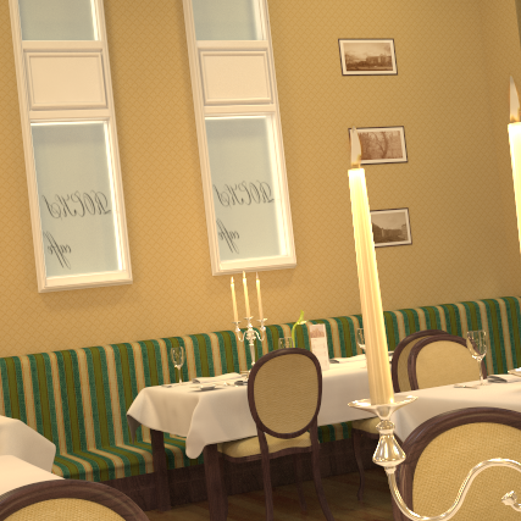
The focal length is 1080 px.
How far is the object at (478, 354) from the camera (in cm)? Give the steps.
Edge pixels: (476, 330), (480, 384)
Actual size ≈ 23.2 cm
Size in pixels = √((480 - 476)² + (384 - 330)²) = 54 px
Depth = focal length · actual size / size in pixels = 1080 · 23.2 / 54 = 464.0 cm
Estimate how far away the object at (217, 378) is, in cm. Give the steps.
Edge pixels: (189, 381), (244, 374)
Actual size ≈ 33.5 cm
Size in pixels = √((244 - 189)² + (381 - 374)²) = 55 px
Depth = focal length · actual size / size in pixels = 1080 · 33.5 / 55 = 657.8 cm
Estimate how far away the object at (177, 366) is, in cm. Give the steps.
Edge pixels: (177, 345), (179, 383)
Actual size ≈ 23.3 cm
Size in pixels = √((179 - 177)² + (383 - 345)²) = 38 px
Depth = focal length · actual size / size in pixels = 1080 · 23.3 / 38 = 662.2 cm
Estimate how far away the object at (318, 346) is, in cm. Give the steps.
Edge pixels: (316, 323), (322, 375)
Actual size ≈ 31.5 cm
Size in pixels = √((322 - 316)² + (375 - 323)²) = 52 px
Depth = focal length · actual size / size in pixels = 1080 · 31.5 / 52 = 654.2 cm
